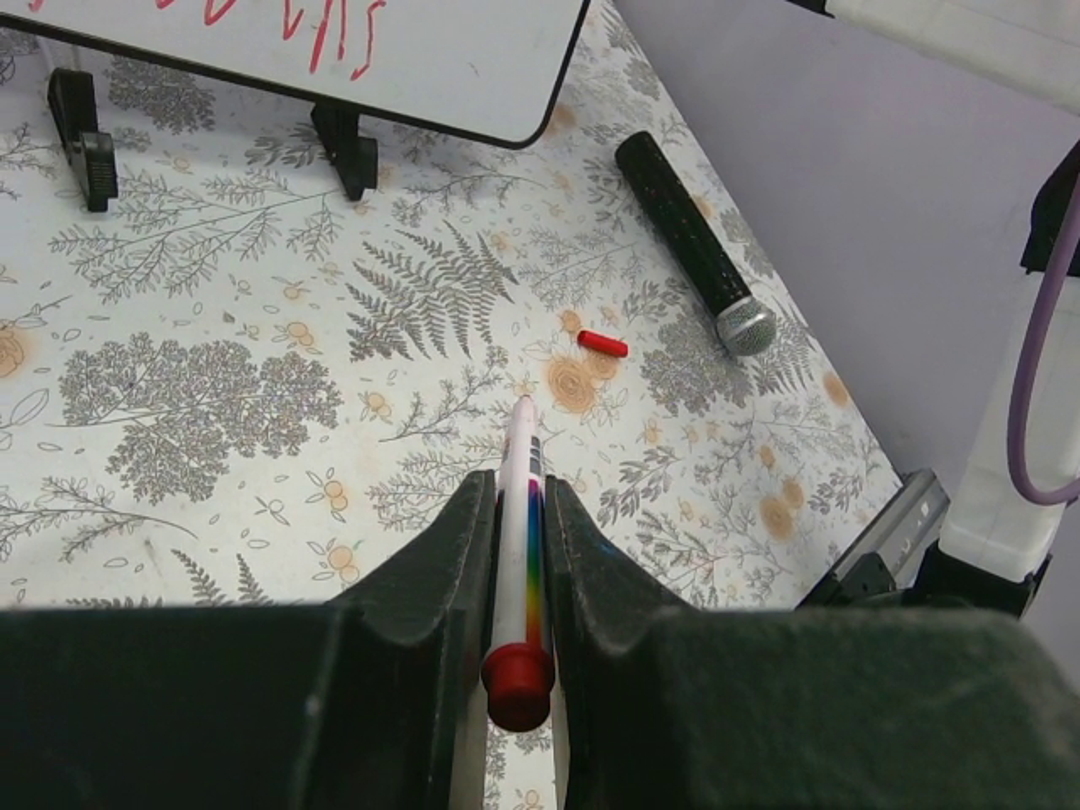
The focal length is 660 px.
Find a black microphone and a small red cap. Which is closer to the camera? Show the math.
Black microphone: at (745, 321), depth ≈ 57.6 cm
Small red cap: at (518, 670), depth ≈ 8.7 cm
Compare the depths: 8.7 < 57.6
Answer: small red cap
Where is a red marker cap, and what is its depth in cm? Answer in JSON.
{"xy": [594, 341], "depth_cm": 50.4}
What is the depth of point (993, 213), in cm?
62.3
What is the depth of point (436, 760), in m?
0.064
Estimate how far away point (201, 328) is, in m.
0.347
